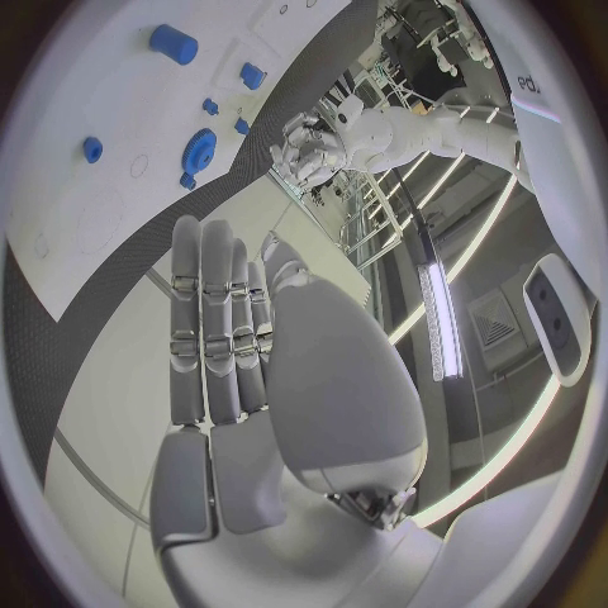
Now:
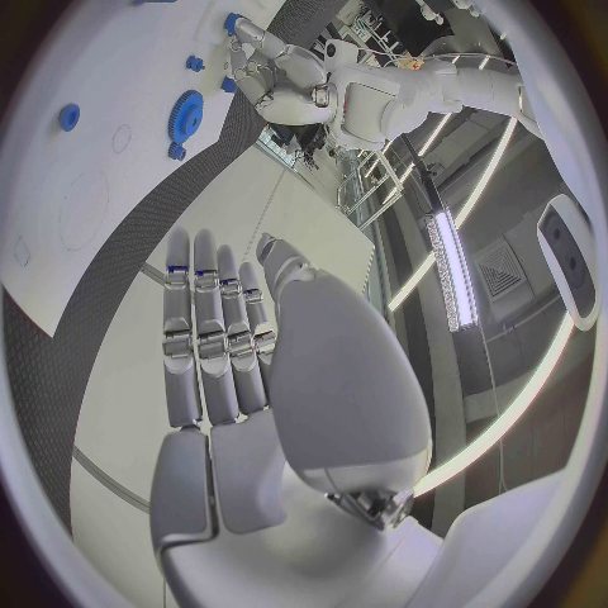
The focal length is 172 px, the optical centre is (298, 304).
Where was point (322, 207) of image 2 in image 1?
[322, 244]
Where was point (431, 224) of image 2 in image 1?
[423, 275]
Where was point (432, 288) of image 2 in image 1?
[424, 334]
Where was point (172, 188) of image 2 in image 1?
[181, 210]
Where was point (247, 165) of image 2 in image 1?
[256, 192]
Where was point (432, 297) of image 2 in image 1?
[424, 342]
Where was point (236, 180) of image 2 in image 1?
[243, 205]
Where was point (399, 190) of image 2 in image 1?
[399, 236]
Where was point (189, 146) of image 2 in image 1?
[199, 178]
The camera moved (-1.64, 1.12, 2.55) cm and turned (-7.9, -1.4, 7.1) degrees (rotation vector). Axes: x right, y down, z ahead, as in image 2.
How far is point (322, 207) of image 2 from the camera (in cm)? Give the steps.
Same point in image 1: (322, 244)
Lens distortion: too large to triangulate
Estimated depth ≈ 116.8 cm
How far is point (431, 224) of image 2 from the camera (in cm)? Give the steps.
Same point in image 1: (423, 275)
Lens distortion: too large to triangulate
Estimated depth ≈ 53.6 cm
